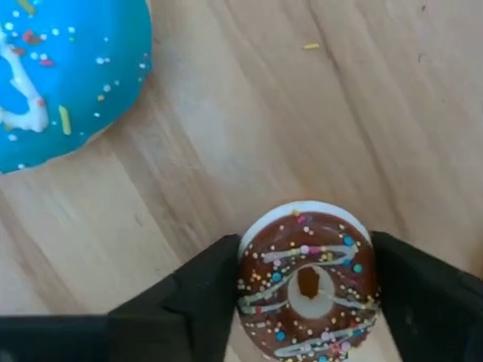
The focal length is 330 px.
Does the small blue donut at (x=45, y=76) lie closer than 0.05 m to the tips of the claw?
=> No
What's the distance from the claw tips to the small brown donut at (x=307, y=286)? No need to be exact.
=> I'd put it at 2 cm.
